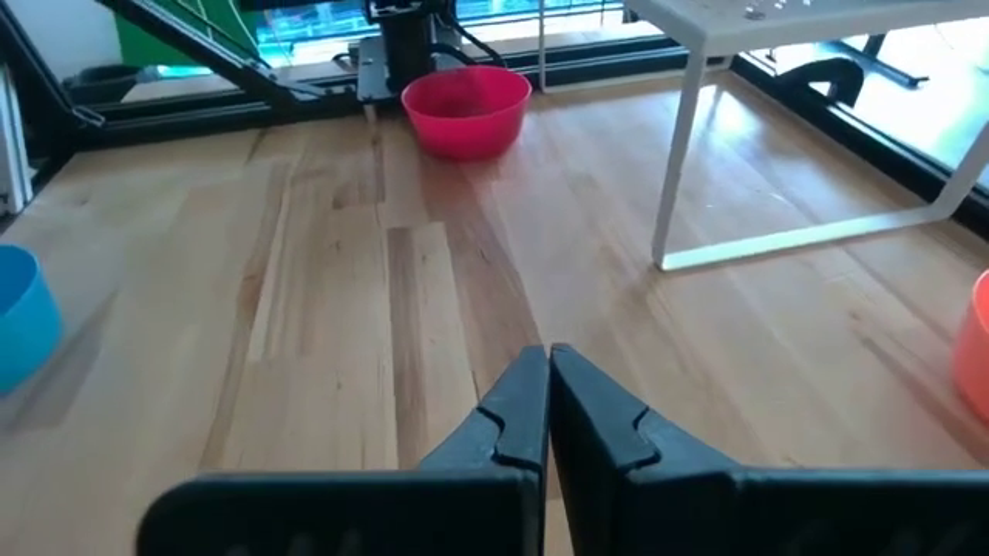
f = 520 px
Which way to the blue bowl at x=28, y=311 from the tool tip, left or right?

left

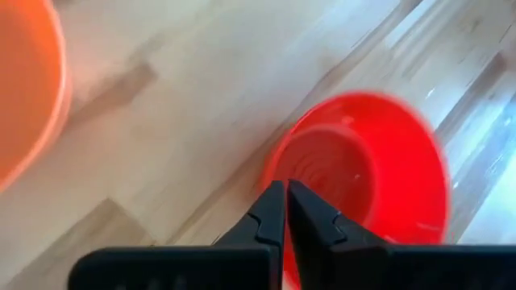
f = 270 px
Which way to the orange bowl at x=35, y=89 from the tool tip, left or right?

left

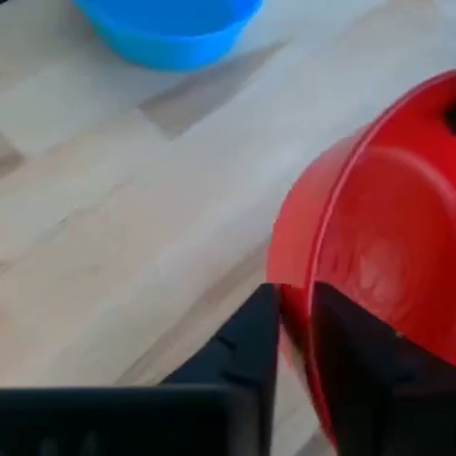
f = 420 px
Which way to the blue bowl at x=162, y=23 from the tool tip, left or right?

left

